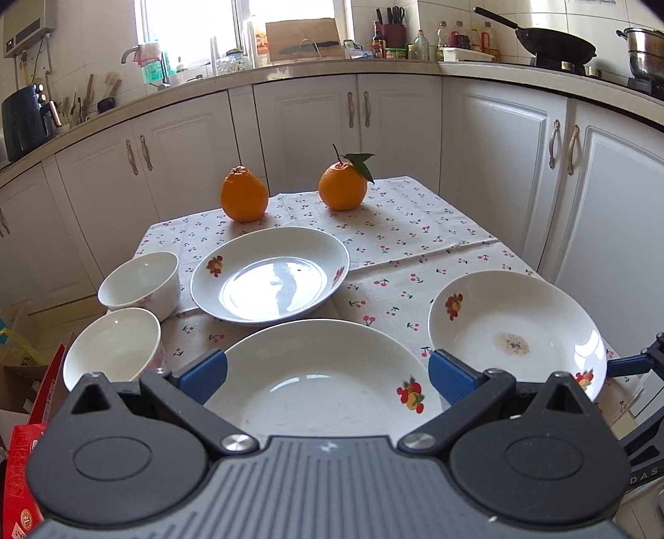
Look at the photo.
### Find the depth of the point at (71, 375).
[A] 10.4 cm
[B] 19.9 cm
B

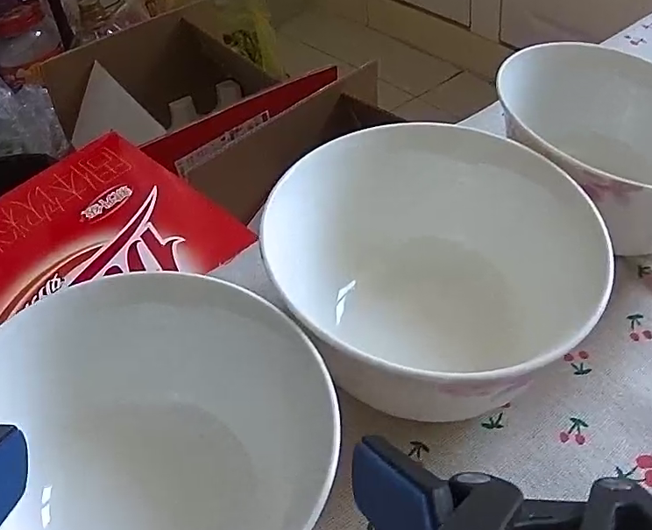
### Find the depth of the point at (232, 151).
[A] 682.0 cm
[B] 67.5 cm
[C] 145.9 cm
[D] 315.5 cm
B

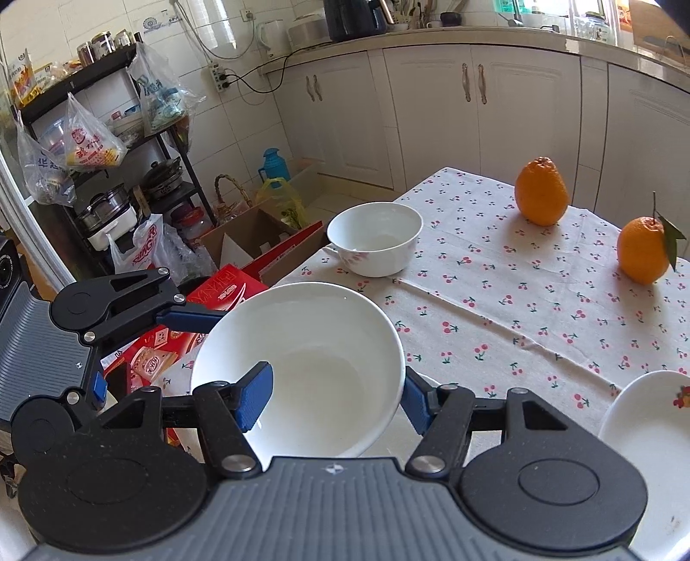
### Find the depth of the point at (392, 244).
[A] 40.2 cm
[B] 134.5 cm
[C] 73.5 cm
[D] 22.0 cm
A

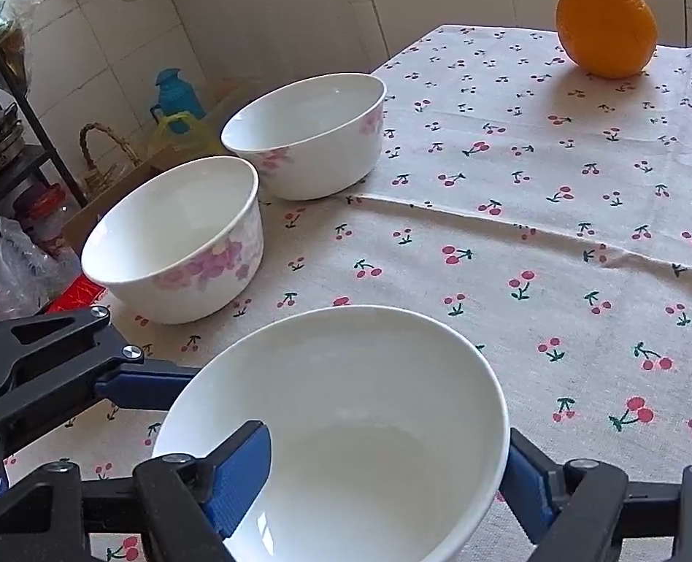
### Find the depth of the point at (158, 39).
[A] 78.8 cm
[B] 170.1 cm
B

